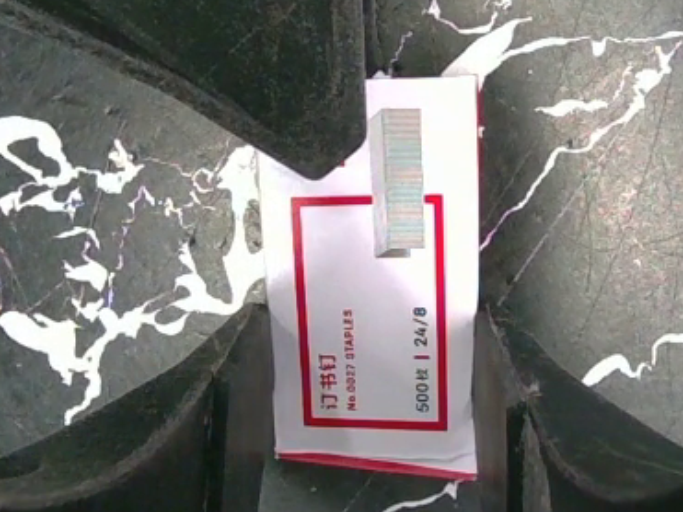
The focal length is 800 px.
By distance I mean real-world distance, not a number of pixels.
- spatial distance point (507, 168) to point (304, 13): 5.6cm.
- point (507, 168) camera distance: 14.5cm.
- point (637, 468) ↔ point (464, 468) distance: 11.1cm.
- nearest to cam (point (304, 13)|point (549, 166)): Point (304, 13).
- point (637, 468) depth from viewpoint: 3.9cm.
